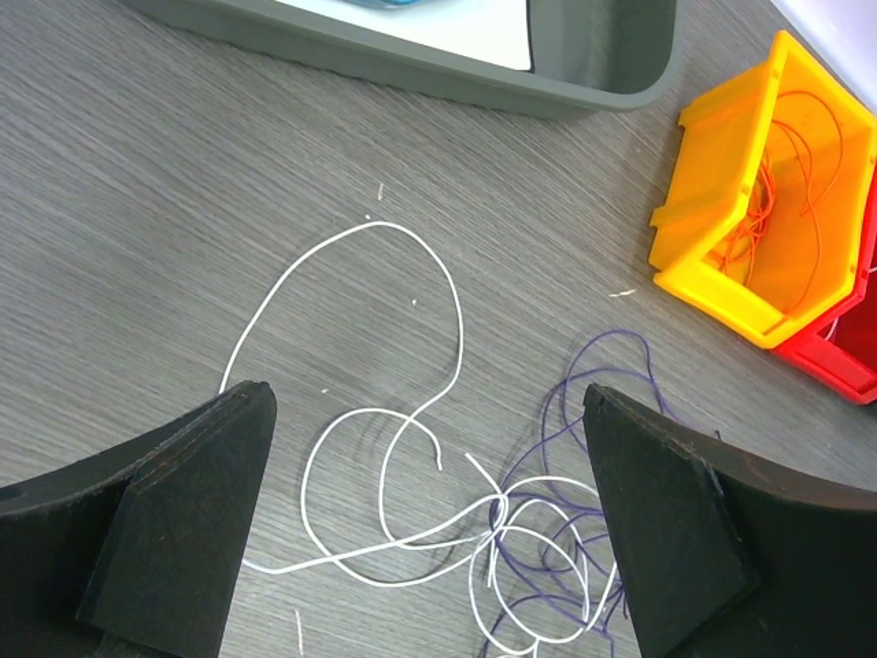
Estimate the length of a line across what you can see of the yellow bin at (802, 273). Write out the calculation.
Actual span ≈ 19.0 cm
Edge pixels: (731, 327), (808, 54)
Span in pixels = √((808 - 731)² + (327 - 54)²) = 284 px
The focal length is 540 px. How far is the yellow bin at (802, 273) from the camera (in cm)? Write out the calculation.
Distance = focal length × actual span / span in pixels = 540 × 19.0 / 284 = 36.1 cm
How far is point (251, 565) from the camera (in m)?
0.270
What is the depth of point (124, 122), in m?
0.262
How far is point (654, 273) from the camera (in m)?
0.394
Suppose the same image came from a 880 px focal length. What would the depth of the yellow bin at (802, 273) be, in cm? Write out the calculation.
Distance = focal length × actual span / span in pixels = 880 × 19.0 / 284 = 58.9 cm
